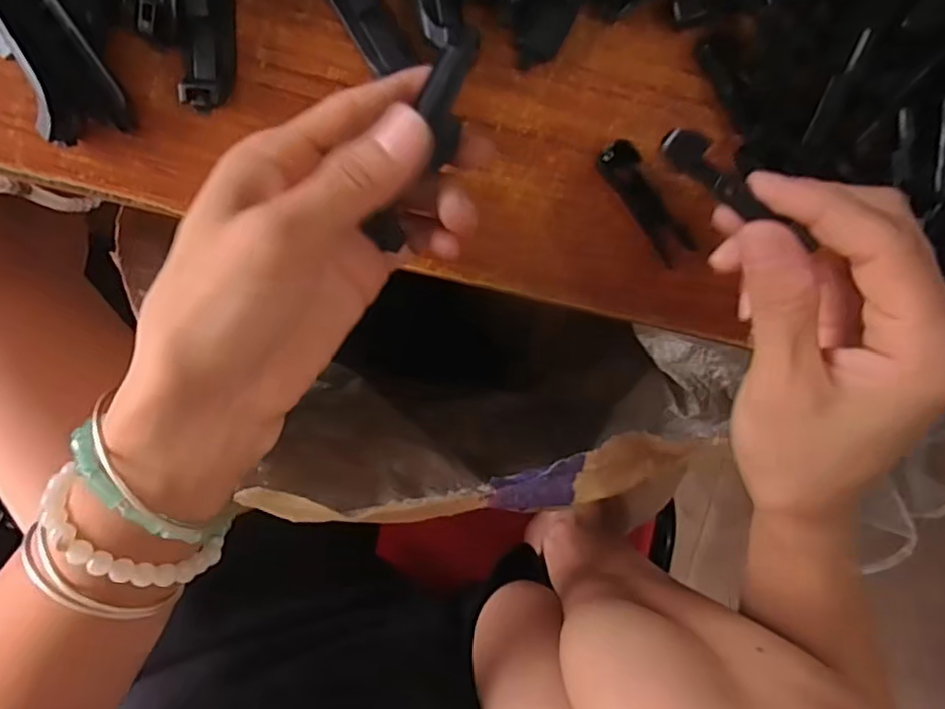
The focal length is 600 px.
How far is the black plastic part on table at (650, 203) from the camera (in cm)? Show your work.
Edges: (613, 141), (692, 251)
Actual span ≈ 5.6 cm
Apparent span = √((692 − 613)² + (251 − 141)²) = 135 px
Depth = focal length × actual span / apparent span = 600 × 5.6 / 135 = 24.9 cm
